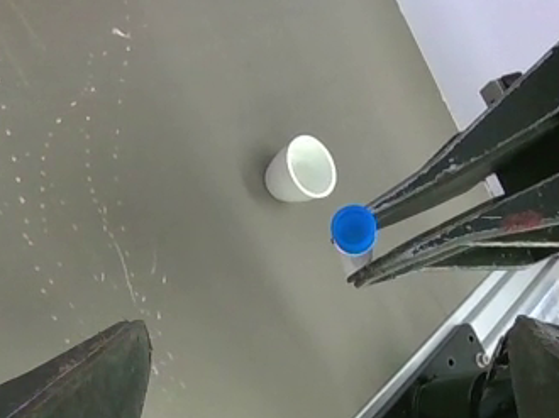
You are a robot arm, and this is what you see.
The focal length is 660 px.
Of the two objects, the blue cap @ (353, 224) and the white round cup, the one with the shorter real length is the blue cap.
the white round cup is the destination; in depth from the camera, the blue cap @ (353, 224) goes farther
